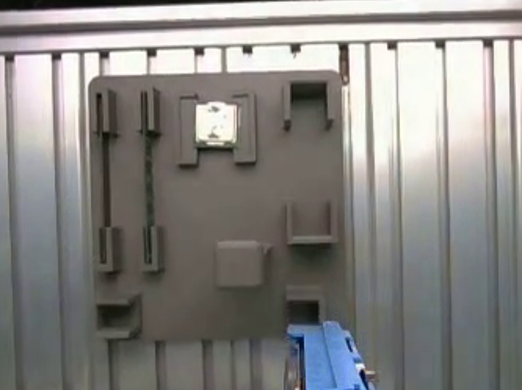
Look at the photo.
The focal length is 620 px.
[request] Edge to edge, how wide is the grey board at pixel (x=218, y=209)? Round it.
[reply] Just about 20 cm.
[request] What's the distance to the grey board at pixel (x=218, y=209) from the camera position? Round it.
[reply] 51 cm.
